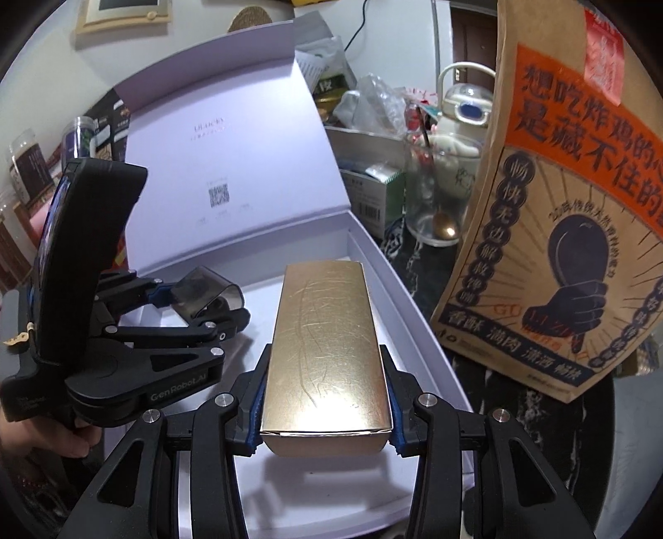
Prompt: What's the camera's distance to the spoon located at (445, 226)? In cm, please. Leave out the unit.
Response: 25.4

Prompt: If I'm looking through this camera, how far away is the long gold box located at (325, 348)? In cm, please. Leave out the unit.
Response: 9.8

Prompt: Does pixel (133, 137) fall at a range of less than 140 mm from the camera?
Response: No

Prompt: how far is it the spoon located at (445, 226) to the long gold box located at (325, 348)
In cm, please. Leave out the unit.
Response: 22.2

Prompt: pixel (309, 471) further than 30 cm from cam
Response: No

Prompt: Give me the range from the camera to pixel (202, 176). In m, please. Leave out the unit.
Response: 0.205

